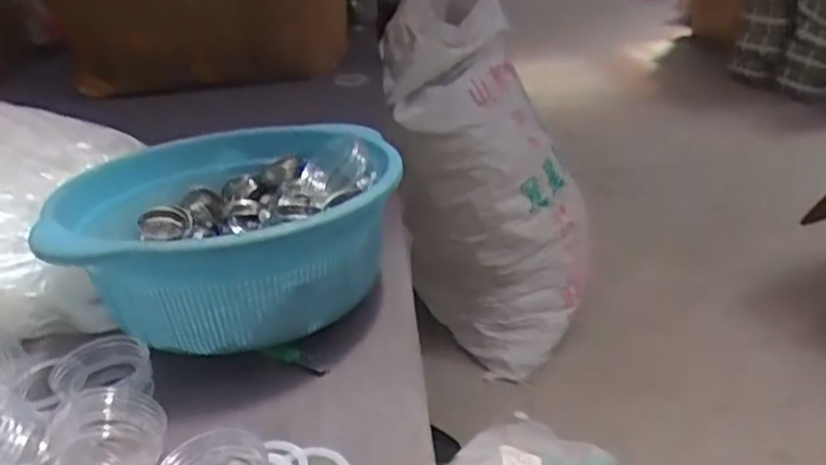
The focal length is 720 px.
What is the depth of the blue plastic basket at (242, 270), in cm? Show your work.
Opposite edges: (30, 235), (400, 183)
Physical span ≈ 32.6 cm
Span in pixels = √((400 − 30)² + (235 − 183)²) = 374 px
Distance = focal length × physical span ÷ span in pixels = 720 × 32.6 ÷ 374 = 62.8 cm
